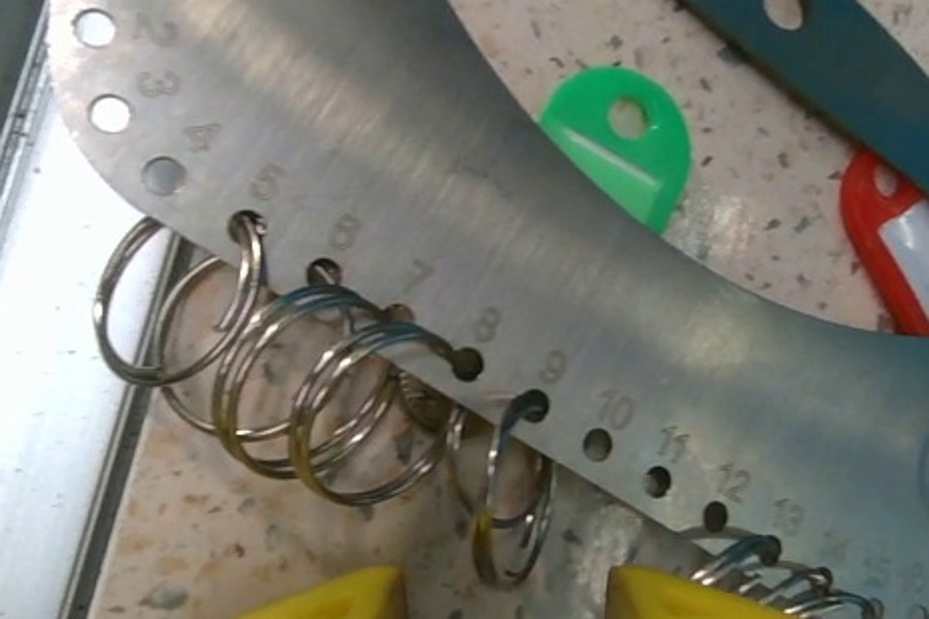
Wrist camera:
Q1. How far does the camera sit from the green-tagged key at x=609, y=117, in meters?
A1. Estimated at 0.107m.

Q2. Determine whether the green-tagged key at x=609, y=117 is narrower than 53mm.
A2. Yes.

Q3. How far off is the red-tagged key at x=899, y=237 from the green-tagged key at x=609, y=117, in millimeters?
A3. Close to 53mm.

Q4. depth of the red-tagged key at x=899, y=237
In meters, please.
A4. 0.123m, roughly.

